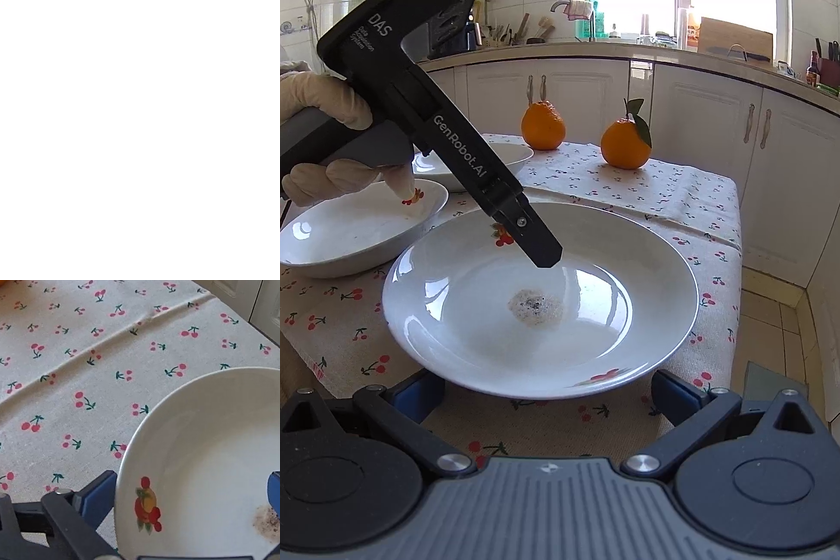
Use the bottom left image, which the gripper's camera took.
Q1. Pick the farther one: the spot at pixel <52, 508> or the plate near <238, 441>.
A) the spot at pixel <52, 508>
B) the plate near <238, 441>
A1. B

Q2. what depth is the spot at pixel <184, 537> at
A) 12.5 in
B) 6.1 in
A2. B

Q3. How much further away from here is the spot at pixel <66, 367> than the spot at pixel <33, 508>?
A) 2.5 in
B) 5.3 in
C) 3.6 in
D) 7.7 in
A3. B

Q4. At what distance from the camera does the spot at pixel <143, 338> appear?
A) 5.8 in
B) 9.7 in
A4. B

Q5. From the viewpoint of this shot, is the spot at pixel <154, 474> under 10 in away?
A) Yes
B) No
A5. A

Q6. I need to know if the spot at pixel <145, 486> is closer than 4 in to the camera.
A) No
B) Yes
A6. A

Q7. Q: distance between the spot at pixel <143, 338> and the plate near <238, 441>?
A) 4.9 in
B) 10.2 in
C) 2.3 in
D) 21.2 in
A7. A

Q8. how far apart the spot at pixel <145, 486> and the spot at pixel <184, 537>
A) 1.5 in
B) 0.9 in
C) 3.5 in
D) 2.3 in
A8. A

